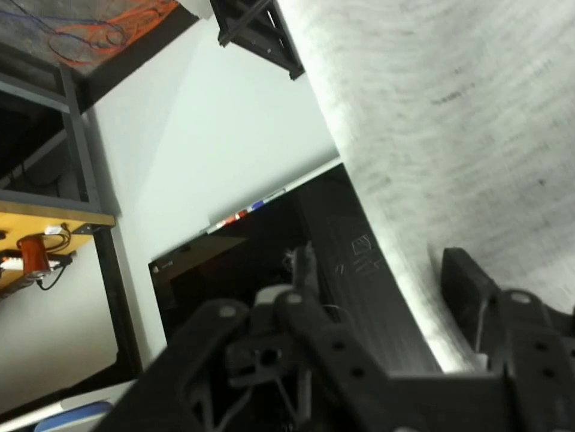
Can you tell how far the point at <277, 48> is from the camera? In meters, please. Answer: 1.54 metres
Give the depth of the point at <303, 101> relative to the camera. In meters, please. Answer: 1.54 metres
How far away from the viewer does the desk at <29, 219> sit? In meters, please. Answer: 1.62 metres
please estimate depth for the point at <92, 164>
In meters, please. Answer: 2.07 metres
Which is the more distant of the point at <91, 355> and the point at <550, 375>? Answer: the point at <91, 355>
When you look at this picture and think about how far things are from the camera, which would you say is nearer, the point at <133, 210> or the point at <486, 334>? Answer: the point at <486, 334>
